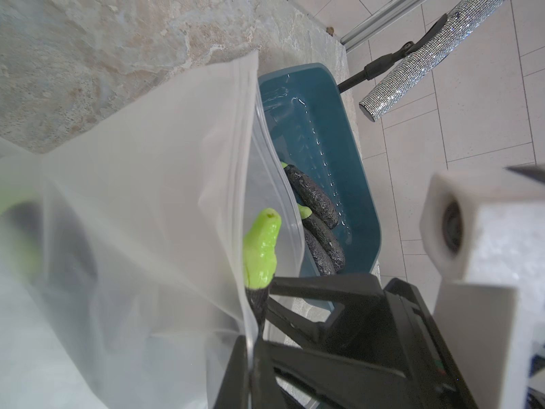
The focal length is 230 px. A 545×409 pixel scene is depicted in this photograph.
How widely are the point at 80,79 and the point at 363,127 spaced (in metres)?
0.67

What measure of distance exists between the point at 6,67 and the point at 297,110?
384 mm

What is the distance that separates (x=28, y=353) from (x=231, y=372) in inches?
7.71

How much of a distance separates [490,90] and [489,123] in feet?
0.21

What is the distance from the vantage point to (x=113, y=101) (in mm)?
217

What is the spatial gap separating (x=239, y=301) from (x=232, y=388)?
3.7cm

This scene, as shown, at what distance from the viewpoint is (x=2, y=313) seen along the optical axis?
0.14m

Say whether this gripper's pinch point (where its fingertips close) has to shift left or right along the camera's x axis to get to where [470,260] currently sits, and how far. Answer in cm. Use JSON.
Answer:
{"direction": "right", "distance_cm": 6.4}

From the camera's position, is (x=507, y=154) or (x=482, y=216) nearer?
(x=482, y=216)

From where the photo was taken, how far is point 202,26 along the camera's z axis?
12.21 inches

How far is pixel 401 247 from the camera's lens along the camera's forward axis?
66.2cm

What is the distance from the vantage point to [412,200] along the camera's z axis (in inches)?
25.08

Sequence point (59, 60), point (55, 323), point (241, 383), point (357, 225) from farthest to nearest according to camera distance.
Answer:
point (357, 225) → point (59, 60) → point (55, 323) → point (241, 383)

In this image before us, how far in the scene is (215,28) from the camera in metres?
0.33

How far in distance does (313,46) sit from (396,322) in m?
0.57

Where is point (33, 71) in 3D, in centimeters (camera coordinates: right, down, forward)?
(-19.8, -10.3, 17.6)

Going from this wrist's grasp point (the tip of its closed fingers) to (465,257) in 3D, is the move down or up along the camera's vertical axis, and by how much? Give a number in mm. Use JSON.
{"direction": "up", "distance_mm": 40}

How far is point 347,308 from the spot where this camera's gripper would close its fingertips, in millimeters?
53

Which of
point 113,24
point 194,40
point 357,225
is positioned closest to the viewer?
point 113,24

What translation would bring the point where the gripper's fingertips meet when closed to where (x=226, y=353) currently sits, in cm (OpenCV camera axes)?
(-1.4, 1.3, 1.4)

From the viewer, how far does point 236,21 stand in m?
0.36

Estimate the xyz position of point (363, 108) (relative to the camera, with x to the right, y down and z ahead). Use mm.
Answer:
(142, -141, 385)

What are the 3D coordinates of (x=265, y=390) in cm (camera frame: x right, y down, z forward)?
(-0.2, 5.0, 6.3)

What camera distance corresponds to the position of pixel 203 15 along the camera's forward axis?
314mm

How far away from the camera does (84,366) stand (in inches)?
6.38

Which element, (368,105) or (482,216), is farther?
(368,105)

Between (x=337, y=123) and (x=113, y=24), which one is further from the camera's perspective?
(x=337, y=123)
